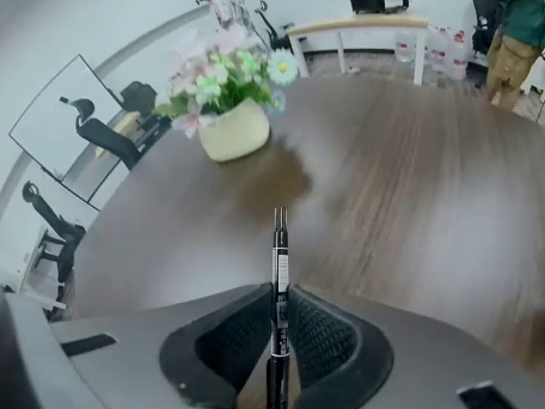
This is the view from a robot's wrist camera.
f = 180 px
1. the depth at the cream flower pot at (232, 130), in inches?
10.7 inches
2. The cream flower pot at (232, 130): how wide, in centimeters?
7.9 centimeters
